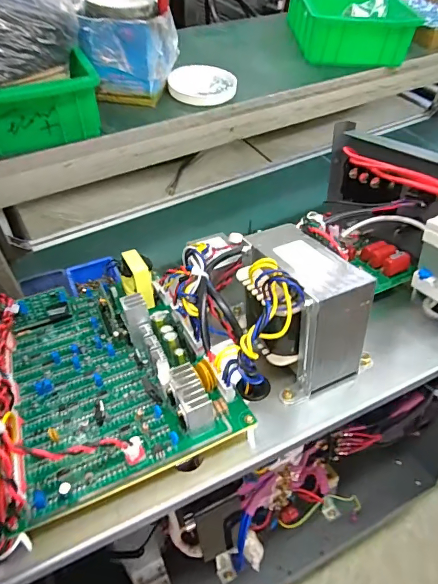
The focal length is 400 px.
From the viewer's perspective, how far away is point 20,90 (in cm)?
42.4

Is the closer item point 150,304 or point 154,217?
point 150,304

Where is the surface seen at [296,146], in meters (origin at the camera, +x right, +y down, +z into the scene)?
(0.241, -0.450, 1.231)

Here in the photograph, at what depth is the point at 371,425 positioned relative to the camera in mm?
441

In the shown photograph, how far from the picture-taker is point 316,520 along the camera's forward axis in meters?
0.527

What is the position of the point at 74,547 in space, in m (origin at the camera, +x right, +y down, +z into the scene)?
(-0.096, 0.168, 0.263)

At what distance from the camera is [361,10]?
2.406 ft

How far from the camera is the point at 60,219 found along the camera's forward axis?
1.011 metres

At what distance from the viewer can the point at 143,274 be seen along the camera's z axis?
1.299ft

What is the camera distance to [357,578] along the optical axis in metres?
0.542

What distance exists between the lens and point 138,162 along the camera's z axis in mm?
545

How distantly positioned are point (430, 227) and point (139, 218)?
0.761 meters

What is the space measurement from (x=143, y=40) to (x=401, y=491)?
2.241 ft

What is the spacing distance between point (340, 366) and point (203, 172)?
0.961m

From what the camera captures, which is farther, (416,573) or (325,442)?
(416,573)

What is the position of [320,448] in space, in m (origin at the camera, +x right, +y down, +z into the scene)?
(0.106, 0.165, 0.419)

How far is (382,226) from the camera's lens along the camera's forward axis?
20.00 inches

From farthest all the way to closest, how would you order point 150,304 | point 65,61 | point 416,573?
point 416,573
point 65,61
point 150,304

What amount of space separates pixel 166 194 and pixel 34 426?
86.5cm

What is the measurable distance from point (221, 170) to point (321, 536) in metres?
0.977

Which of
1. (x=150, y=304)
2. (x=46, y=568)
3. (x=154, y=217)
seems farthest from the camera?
(x=154, y=217)

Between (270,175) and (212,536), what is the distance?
96.2 cm

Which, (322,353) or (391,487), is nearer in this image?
(322,353)
